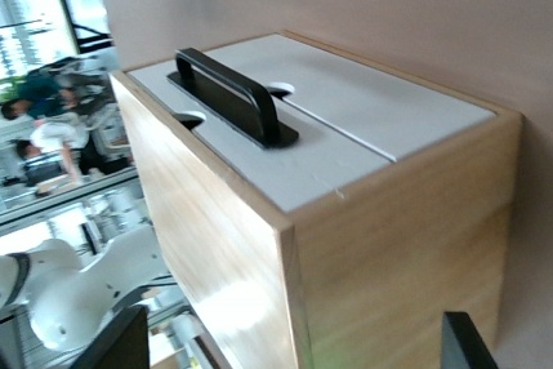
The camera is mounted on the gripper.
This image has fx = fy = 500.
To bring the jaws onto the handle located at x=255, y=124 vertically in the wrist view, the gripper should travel 0.05 m up.
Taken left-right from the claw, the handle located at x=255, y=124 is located 0.04 m left.
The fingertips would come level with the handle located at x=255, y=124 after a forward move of 0.20 m.
